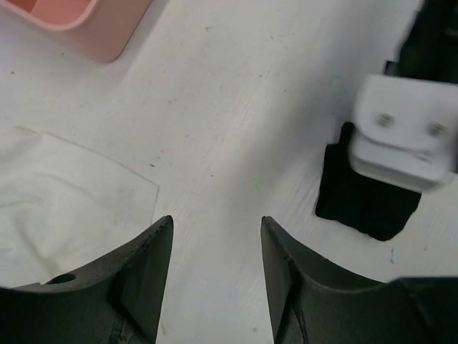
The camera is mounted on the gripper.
Query: How far do I shift left or right to line up with the pink tray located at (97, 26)?
Result: Left by 10.7 cm.
Query: In a straight line, how far is the thin pale sheet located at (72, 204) from the fingertips?
Result: Around 20.9 cm.
Query: Before grasping the black fabric located at (374, 207), does the gripper need to go left? Return a boolean.
Result: False
Query: Would the pink tray remain out ahead of the end effector after it moves 8 cm forward? Return a boolean.
Result: True
